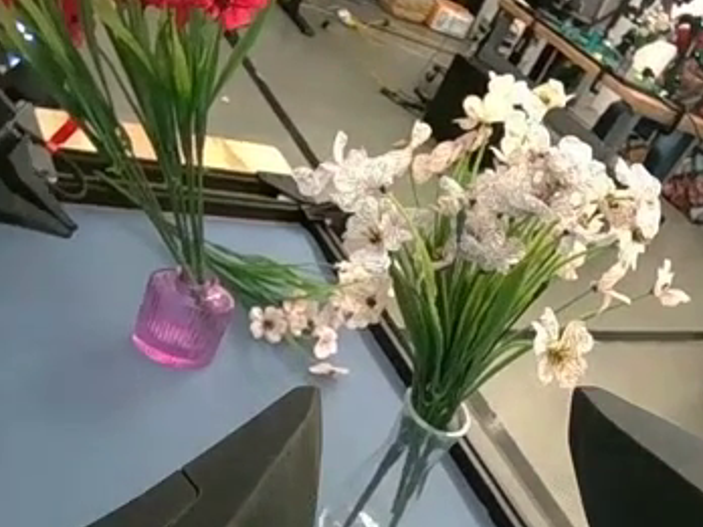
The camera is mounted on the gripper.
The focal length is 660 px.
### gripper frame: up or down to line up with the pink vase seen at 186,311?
down

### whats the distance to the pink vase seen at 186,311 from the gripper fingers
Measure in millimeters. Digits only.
444

